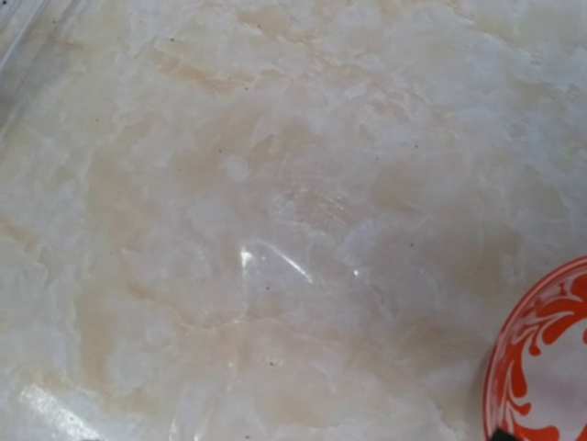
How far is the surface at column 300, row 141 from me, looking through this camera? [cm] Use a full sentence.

The z-distance from the camera to the surface at column 300, row 141 is 25.4 cm.

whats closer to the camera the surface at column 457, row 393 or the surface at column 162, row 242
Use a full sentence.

Of the surface at column 162, row 242 and the surface at column 457, row 393, the one nearer the lens is the surface at column 457, row 393.

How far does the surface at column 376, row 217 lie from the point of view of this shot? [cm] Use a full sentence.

Relative to the camera, the surface at column 376, row 217 sits at a depth of 23.8 cm.

